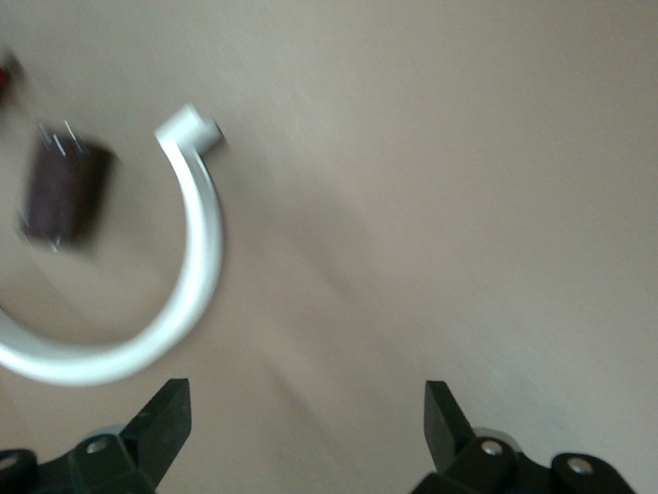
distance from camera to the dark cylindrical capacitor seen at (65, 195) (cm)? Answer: 21.0 centimeters
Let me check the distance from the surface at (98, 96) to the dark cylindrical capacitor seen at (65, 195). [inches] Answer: 2.4 inches
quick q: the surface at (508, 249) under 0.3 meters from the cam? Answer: yes
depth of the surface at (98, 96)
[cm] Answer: 22.4 centimeters
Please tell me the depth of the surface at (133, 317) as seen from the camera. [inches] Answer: 9.3 inches
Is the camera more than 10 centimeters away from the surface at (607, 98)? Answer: yes
